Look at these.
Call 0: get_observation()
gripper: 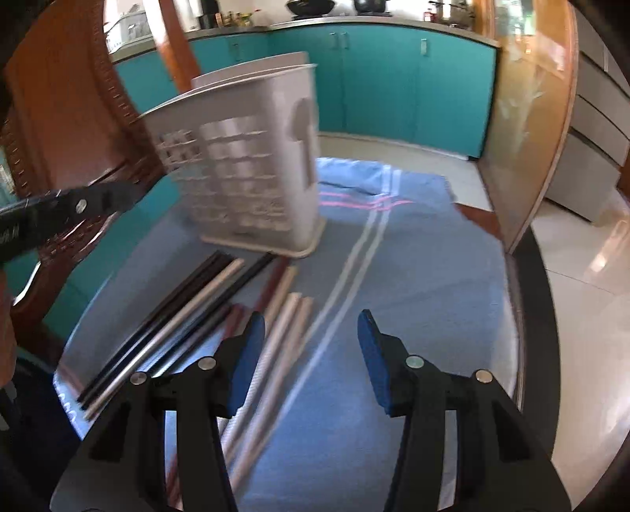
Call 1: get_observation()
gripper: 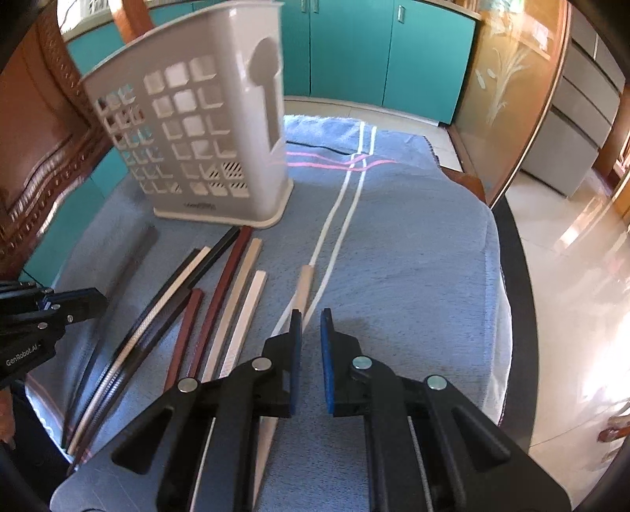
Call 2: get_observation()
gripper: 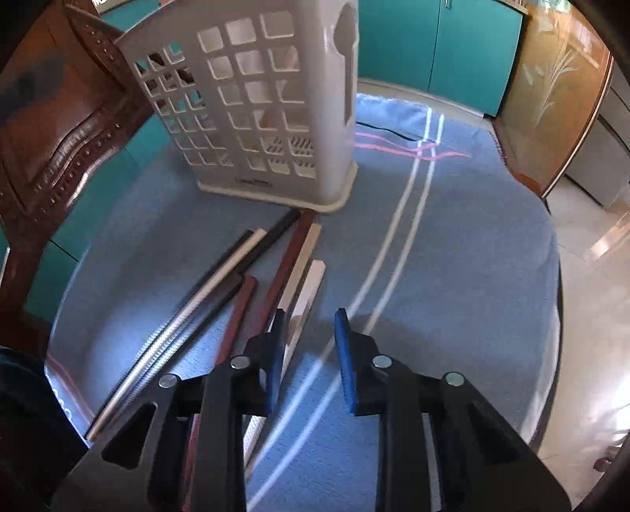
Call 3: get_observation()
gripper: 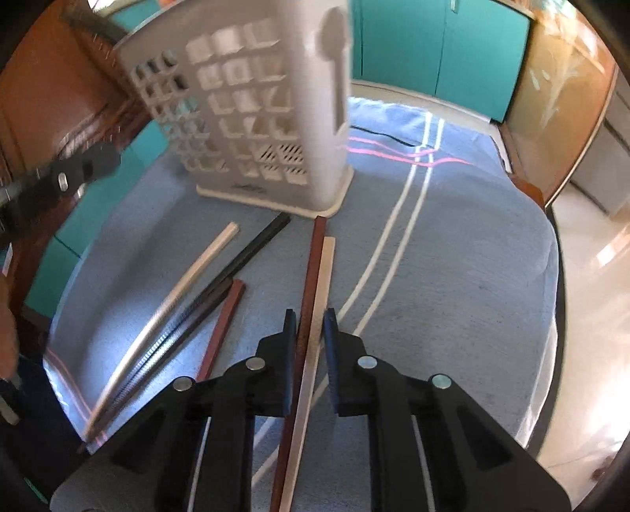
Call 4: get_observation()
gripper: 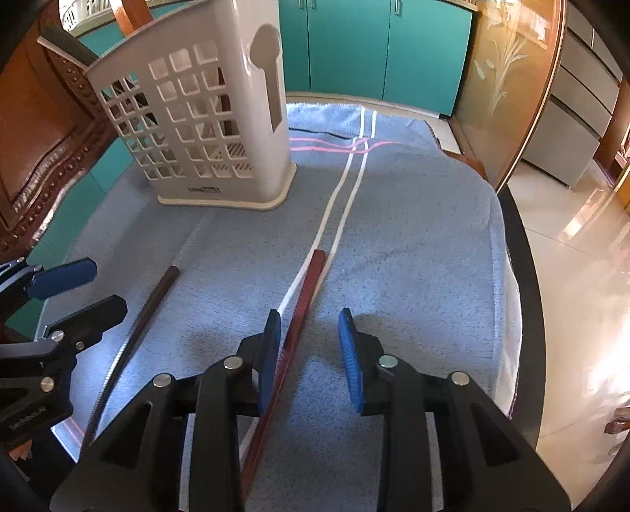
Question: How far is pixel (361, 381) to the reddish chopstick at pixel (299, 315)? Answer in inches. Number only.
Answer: 3

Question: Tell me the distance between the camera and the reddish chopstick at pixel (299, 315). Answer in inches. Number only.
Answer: 5

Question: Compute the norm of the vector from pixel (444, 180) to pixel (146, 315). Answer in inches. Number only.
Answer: 9

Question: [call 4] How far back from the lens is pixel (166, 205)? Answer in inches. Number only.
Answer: 8

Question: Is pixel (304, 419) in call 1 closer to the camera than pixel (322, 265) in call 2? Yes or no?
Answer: Yes

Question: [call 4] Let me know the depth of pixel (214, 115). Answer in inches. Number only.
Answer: 5

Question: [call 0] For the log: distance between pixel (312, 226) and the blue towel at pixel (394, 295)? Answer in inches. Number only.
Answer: 4

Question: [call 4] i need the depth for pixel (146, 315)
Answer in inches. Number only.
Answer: 5

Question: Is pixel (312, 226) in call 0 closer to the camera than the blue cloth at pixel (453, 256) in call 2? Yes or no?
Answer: No

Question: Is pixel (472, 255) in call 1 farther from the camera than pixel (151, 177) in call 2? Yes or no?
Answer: No

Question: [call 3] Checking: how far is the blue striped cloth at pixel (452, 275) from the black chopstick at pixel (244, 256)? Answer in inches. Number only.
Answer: 5

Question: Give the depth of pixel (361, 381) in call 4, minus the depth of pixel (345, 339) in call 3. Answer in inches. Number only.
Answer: -1

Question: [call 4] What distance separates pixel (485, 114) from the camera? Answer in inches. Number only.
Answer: 28

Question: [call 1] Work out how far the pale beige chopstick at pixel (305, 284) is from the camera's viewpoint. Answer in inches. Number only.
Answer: 6

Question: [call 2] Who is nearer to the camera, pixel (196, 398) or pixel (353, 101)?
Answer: pixel (196, 398)

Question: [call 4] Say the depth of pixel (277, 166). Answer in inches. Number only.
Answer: 7

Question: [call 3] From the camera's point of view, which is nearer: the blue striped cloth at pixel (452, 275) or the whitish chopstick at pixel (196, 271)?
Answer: blue striped cloth

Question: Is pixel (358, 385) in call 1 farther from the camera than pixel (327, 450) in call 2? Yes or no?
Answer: No

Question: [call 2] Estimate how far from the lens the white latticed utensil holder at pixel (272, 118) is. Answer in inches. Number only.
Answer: 5

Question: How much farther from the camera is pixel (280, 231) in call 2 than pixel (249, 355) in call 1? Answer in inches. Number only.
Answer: 1

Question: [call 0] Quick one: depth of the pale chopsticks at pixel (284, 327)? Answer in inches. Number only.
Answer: 7

